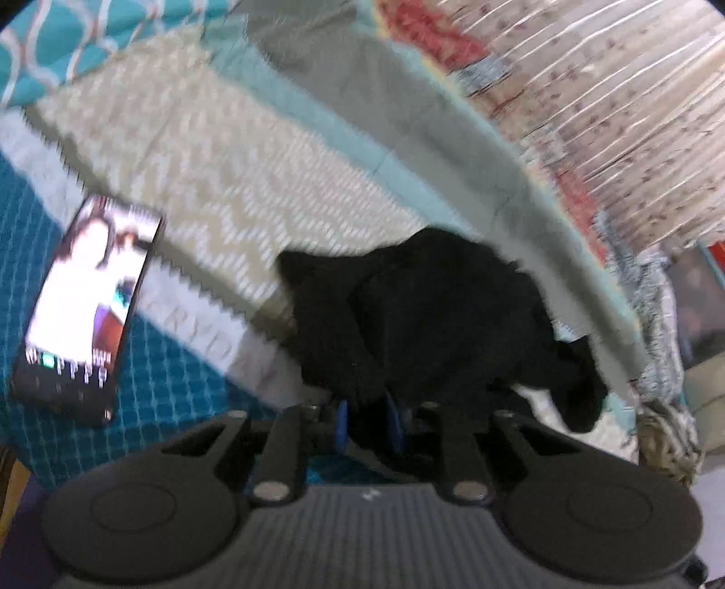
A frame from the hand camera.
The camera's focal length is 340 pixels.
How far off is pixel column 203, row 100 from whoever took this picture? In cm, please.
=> 32.0 cm.
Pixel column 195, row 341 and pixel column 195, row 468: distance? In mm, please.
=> 171 mm.
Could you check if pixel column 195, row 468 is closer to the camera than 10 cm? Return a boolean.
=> True
